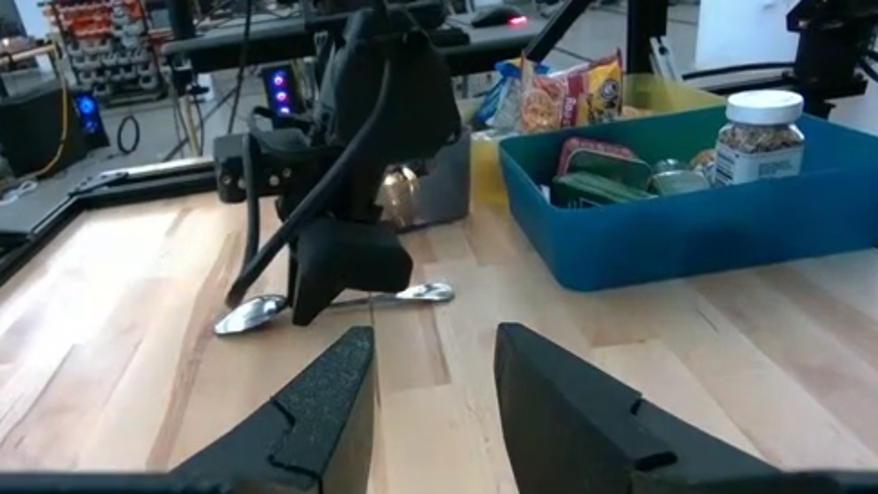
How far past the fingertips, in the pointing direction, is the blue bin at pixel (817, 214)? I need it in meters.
0.28 m.

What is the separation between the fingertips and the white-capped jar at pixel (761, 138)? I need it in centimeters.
39 cm.

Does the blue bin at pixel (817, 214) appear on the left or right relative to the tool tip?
Right.

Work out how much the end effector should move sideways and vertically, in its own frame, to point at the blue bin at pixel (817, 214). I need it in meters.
0.29 m to the right and 0.06 m down.

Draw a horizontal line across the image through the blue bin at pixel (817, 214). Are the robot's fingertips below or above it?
Below.

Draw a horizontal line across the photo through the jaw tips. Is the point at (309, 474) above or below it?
Below.

